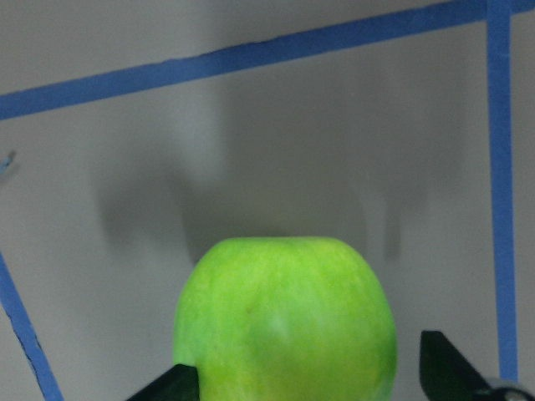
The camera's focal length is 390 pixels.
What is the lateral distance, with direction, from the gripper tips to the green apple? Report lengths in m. Left 0.007 m.
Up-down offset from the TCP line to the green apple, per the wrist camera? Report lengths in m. Up 0.021 m.
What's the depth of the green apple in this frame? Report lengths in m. 0.130 m.
